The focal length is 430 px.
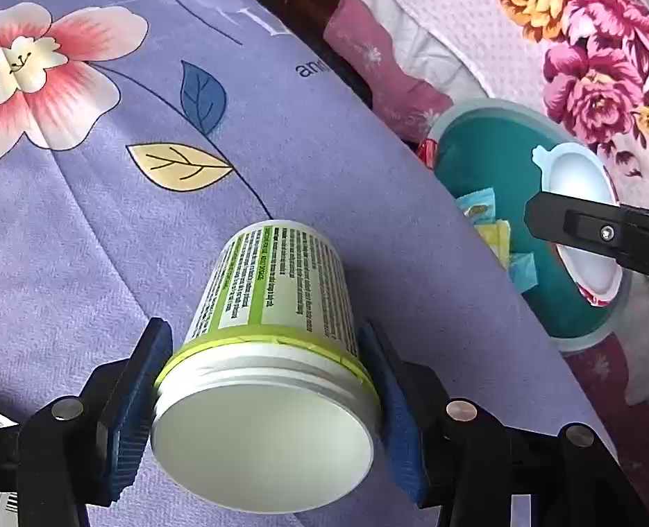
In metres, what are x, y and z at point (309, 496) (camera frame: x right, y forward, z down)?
(-0.002, 0.095, 0.058)

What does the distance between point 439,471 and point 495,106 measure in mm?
365

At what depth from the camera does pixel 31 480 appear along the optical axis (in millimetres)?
52

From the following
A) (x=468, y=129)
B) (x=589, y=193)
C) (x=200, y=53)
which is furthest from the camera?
(x=468, y=129)

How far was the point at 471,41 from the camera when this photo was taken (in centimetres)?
45.4

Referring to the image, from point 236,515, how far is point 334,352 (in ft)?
0.36

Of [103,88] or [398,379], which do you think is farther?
[103,88]

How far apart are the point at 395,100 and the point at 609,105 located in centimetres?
32.6

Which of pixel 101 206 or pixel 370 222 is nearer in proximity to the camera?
pixel 101 206

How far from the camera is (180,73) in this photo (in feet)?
0.74

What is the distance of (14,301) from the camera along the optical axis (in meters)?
0.16

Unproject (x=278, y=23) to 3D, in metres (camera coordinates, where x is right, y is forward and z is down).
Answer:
(-0.028, 0.263, -0.166)

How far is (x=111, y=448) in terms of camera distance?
0.223 ft

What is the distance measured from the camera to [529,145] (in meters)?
0.39

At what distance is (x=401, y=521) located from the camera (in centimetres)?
16.3

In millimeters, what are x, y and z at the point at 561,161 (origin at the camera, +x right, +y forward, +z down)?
(107, 166, -42)

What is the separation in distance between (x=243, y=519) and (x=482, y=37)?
52.2cm

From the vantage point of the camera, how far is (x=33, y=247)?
6.66 inches

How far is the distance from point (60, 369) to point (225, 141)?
0.14 m

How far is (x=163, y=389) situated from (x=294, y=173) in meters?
0.15

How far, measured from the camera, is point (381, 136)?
0.24 metres

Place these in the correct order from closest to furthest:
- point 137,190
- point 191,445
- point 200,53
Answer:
point 191,445 < point 137,190 < point 200,53
